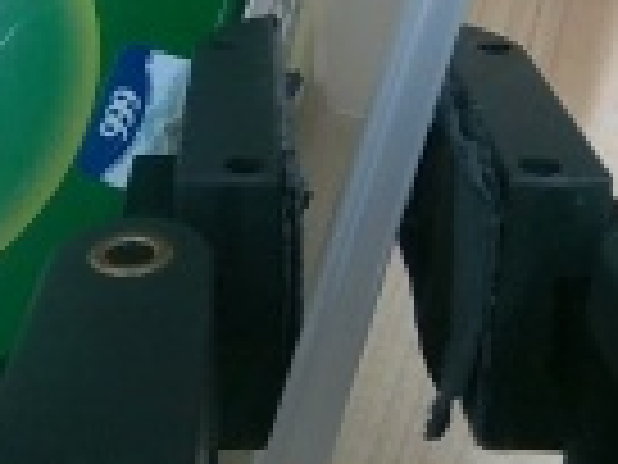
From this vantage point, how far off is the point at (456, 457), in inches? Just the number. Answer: 6.6
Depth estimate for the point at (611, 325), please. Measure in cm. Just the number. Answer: 7.3
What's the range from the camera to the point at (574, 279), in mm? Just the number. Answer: 81
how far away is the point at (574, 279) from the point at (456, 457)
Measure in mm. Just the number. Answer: 94
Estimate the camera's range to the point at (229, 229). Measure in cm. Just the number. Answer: 7.9
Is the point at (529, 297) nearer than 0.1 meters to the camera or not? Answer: Yes.
